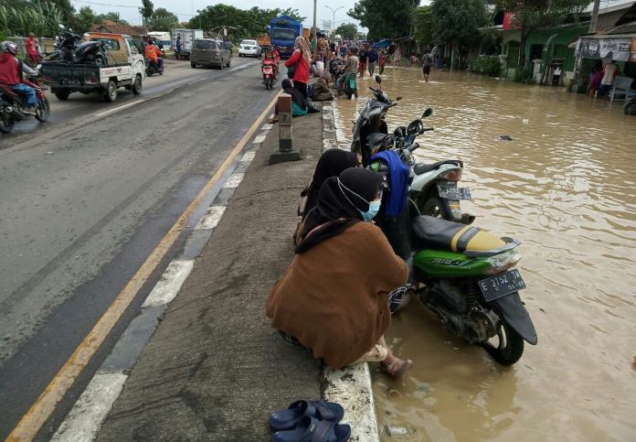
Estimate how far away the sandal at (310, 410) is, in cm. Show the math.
Edge pixels: (268, 420), (343, 408)
True size ≈ 37.4 cm
Size in pixels = √((343 − 268)² + (420 − 408)²) = 76 px
Focal length ≈ 480 px
Depth = focal length × true size / size in pixels = 480 × 37.4 / 76 = 236.2 cm
